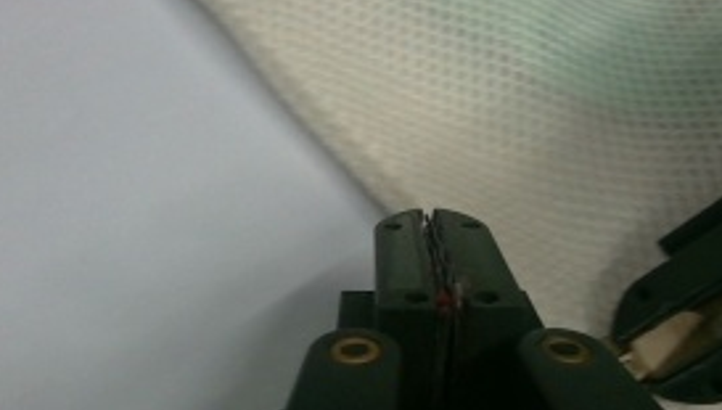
- true distance the surface at (712, 43) to the surface at (625, 99): 38 mm
- sensor-to-surface at (56, 220) distance: 137 mm
- further back: the surface at (183, 331) or the surface at (625, 99): The surface at (625, 99)
- the surface at (712, 43) z distance from camera: 177 mm
- the surface at (183, 331)–the surface at (56, 220) distance: 43 mm
- est. distance the surface at (450, 186) to the surface at (46, 9): 130 mm
- the surface at (416, 157)/the surface at (46, 9) farther from lens: The surface at (46, 9)
- range to the surface at (450, 186): 147 mm
